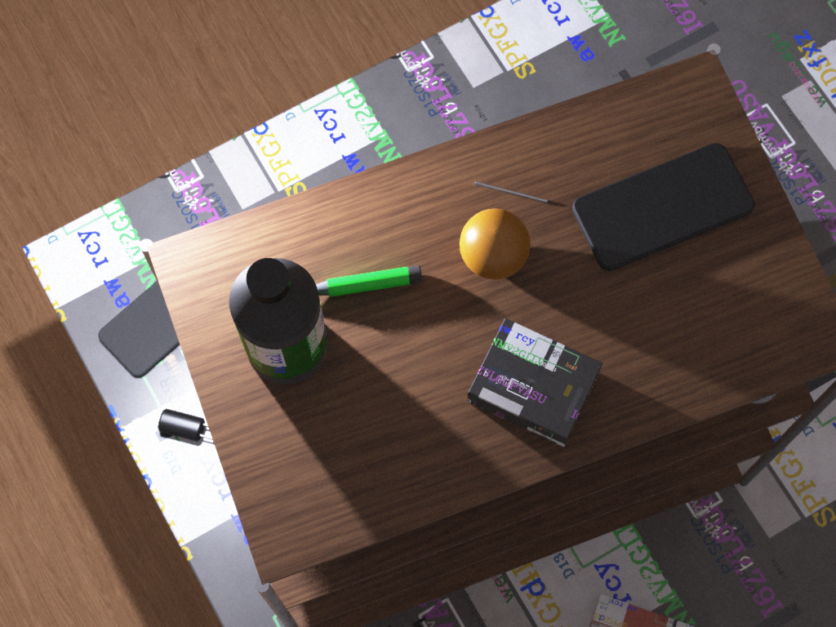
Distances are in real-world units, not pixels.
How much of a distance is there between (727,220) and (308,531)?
424 millimetres

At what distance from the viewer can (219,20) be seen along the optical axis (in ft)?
8.428

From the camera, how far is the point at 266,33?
256.1 cm

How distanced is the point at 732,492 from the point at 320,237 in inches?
25.58

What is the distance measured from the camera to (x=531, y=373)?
3.762 feet

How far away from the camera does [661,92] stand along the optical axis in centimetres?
125.4

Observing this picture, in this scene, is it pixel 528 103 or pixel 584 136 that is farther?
pixel 528 103

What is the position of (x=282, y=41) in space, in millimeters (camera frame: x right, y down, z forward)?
(-236, -473, 2556)

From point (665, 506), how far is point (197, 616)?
0.909 metres

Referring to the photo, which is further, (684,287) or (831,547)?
(831,547)

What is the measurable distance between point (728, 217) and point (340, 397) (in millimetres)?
351

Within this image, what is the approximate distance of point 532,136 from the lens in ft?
4.071

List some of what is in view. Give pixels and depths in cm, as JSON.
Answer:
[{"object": "phone", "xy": [663, 206], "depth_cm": 121.2}, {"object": "marker", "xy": [371, 281], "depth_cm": 118.5}]

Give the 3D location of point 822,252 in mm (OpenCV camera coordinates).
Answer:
(471, -71, 1715)

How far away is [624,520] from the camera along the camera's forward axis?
161.1 centimetres

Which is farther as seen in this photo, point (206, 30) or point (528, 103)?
point (206, 30)

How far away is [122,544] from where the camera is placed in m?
2.280

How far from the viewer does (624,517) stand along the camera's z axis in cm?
161.2
